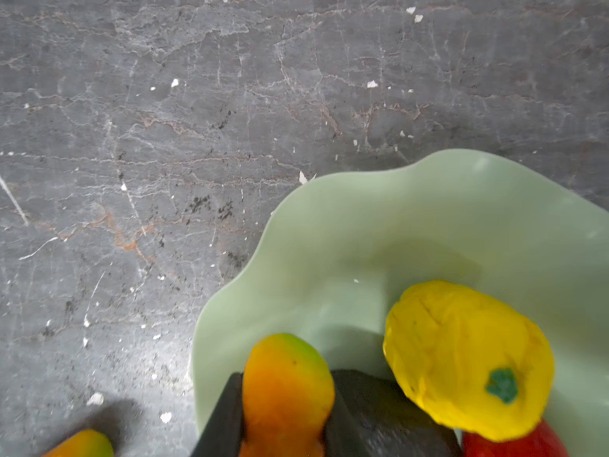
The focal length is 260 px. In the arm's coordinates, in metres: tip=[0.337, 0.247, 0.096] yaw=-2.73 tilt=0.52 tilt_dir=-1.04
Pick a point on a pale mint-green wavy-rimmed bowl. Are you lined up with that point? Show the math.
Pale mint-green wavy-rimmed bowl: at (462, 218)
Going straight down, the gripper lands at: (280, 385)
Gap right in the image ≈ 0.089 m
Gap up in the image ≈ 0.059 m
Image right, in the arm's axes = (cos(yaw), sin(yaw)) = (cos(-2.73), sin(-2.73)) = (-0.916, -0.400)
Image up, in the arm's axes = (-sin(yaw), cos(yaw)) = (0.400, -0.916)
Move = gap right × image right + gap up × image up = 0.089 × (-0.916, -0.400) + 0.059 × (0.400, -0.916) = (-0.058, -0.090) m
Goal = tip + move = (0.337, 0.247) + (-0.058, -0.090) = (0.279, 0.157) m
Length of the move = √((-0.058)² + (-0.090)²) = 0.107 m
Lined up (within 0.02 m)? 0.107 ≥ 0.02, so no
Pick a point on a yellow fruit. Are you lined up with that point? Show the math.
Yellow fruit: at (467, 354)
Going straight down, the gripper lands at: (280, 385)
Gap right in the image ≈ 0.081 m
Gap up in the image ≈ 0.002 m
Image right, in the arm's axes = (cos(yaw), sin(yaw)) = (cos(-2.73), sin(-2.73)) = (-0.916, -0.400)
Image up, in the arm's axes = (-sin(yaw), cos(yaw)) = (0.400, -0.916)
Move = gap right × image right + gap up × image up = 0.081 × (-0.916, -0.400) + 0.002 × (0.400, -0.916) = (-0.073, -0.034) m
Goal = tip + move = (0.337, 0.247) + (-0.073, -0.034) = (0.264, 0.213) m
Length of the move = √((-0.073)² + (-0.034)²) = 0.081 m
Lined up (within 0.02 m)? 0.081 ≥ 0.02, so no
